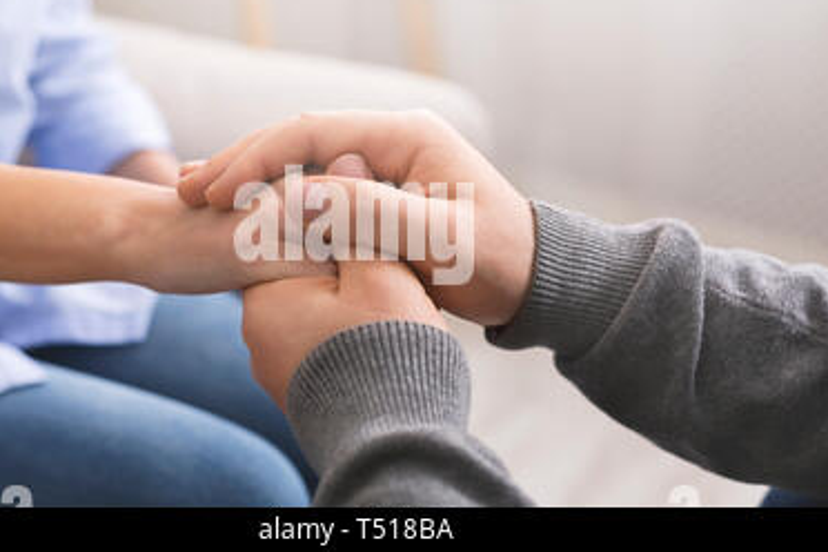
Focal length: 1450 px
Measure the sweater cuff @ column 377, row 388 for me, longest side.
=> 85 millimetres
The sweater cuff @ column 377, row 388 is how far from the camera?
=> 664 millimetres
